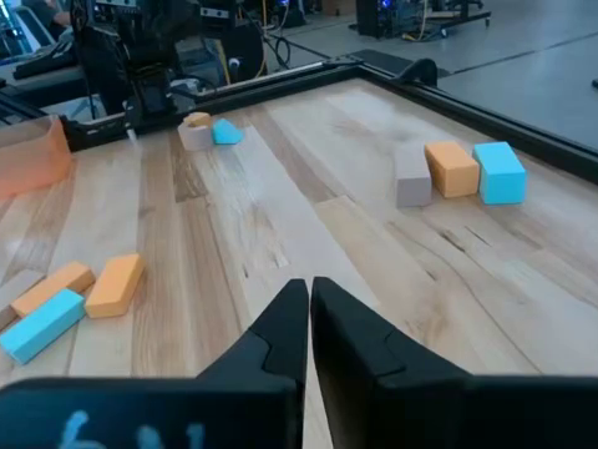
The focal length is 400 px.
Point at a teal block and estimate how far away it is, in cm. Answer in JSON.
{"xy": [34, 332], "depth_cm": 29.8}
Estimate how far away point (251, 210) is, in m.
0.42
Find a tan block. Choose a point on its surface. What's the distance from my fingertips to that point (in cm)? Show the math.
Where the fingertips would meet: at (308, 296), depth: about 10.9 cm
Tan block: at (452, 164), depth: about 35.9 cm
Forward = object depth - fingertip depth = 35.9 - 10.9 = 25.0 cm
Right of the fingertips: about 15.3 cm
Down from the fingertips: about -7.5 cm
Total distance = sqrt(forward^2 + right^2 + down^2) = sqrt(25.0^2 + 15.3^2 + (-7.5)^2) = 30.3 cm
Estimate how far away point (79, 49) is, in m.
0.98
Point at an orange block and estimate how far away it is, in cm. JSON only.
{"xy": [72, 278], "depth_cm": 34.7}
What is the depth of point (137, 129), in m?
0.67
